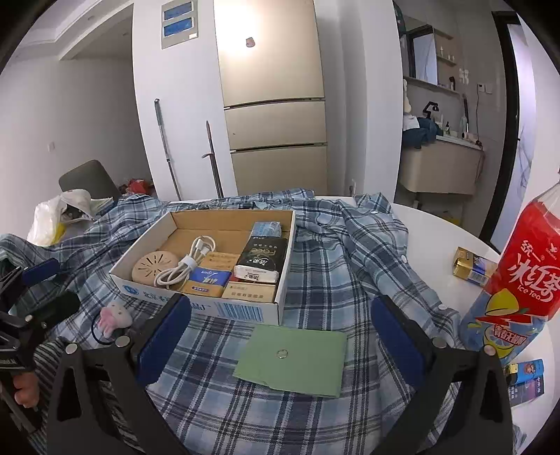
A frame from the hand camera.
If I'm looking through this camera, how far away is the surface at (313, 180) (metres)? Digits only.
1.165
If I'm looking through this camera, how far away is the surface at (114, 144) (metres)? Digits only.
2.190
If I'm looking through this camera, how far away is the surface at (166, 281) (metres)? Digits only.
0.246
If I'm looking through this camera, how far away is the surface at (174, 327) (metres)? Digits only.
0.083
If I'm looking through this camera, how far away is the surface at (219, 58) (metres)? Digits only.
0.793
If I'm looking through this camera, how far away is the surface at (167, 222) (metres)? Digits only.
0.361
